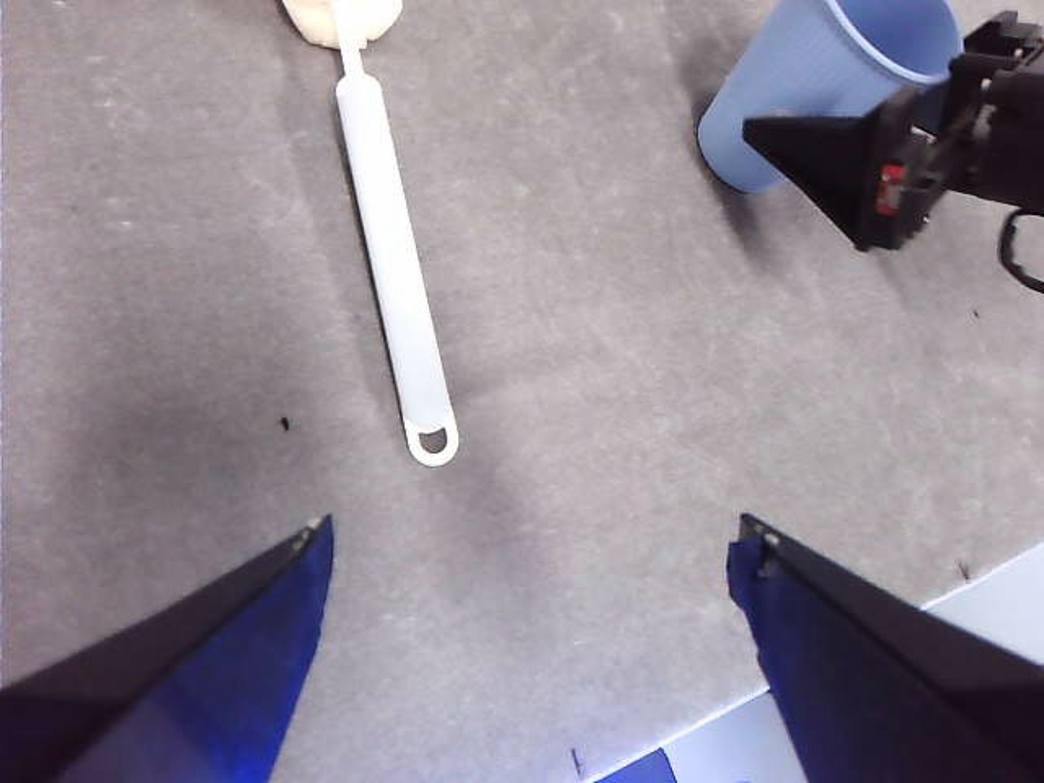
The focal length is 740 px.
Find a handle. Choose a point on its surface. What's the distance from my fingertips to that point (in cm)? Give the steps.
Where the fingertips would meet: at (533, 542), depth ≈ 13.3 cm
Handle: at (426, 406), depth ≈ 28.1 cm
Ahead = object depth - fingertip depth = 28.1 - 13.3 = 14.8 cm
Right of the fingertips ≈ -4.1 cm
Down from the fingertips ≈ -2.1 cm
Distance = √(ahead² + right² + down²) = √(14.8² + (-4.1)² + (-2.1)²) = 15.5 cm
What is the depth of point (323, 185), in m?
0.313
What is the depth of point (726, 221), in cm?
39.0
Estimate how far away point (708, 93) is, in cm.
42.3
